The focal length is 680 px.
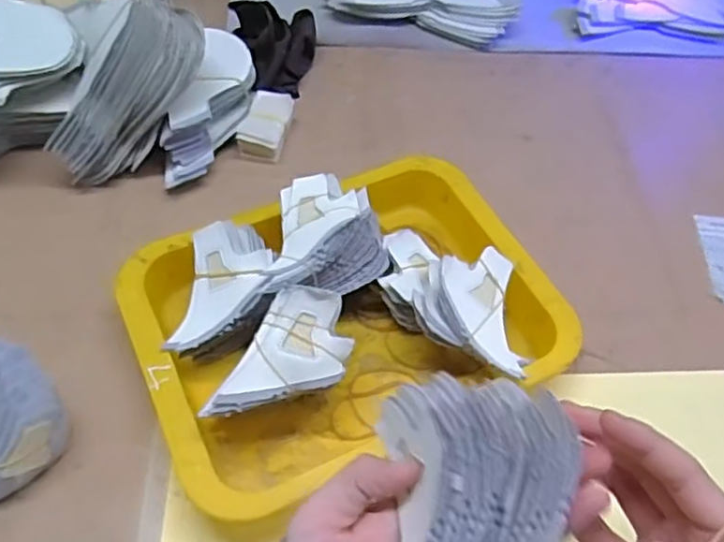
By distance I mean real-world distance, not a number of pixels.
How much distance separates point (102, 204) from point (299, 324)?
218 millimetres

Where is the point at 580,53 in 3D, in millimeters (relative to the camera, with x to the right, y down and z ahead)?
(215, -214, 658)

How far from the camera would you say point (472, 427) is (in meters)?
0.27

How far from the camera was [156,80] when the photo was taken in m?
0.50

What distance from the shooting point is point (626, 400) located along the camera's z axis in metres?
0.44

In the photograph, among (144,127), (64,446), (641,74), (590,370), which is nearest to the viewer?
(64,446)

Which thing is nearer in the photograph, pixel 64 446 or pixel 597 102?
pixel 64 446

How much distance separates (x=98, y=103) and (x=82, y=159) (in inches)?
1.67

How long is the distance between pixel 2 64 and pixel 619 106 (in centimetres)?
50.7

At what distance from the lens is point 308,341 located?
0.38 metres

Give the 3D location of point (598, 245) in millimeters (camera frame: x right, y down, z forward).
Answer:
(184, -20, 521)

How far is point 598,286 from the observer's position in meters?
0.50

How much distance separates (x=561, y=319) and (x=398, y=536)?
19.8cm

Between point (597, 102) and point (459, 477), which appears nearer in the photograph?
point (459, 477)

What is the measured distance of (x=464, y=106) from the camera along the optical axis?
2.008 feet

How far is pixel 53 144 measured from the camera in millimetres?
494

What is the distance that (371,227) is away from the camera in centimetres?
44.7

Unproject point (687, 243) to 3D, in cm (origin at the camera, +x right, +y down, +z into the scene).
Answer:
(25.4, -2.1, 52.3)

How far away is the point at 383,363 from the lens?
1.470 ft

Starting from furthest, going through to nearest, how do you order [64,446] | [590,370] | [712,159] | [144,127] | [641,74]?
[641,74]
[712,159]
[144,127]
[590,370]
[64,446]

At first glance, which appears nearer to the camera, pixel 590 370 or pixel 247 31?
pixel 590 370

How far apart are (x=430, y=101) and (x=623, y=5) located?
258 millimetres
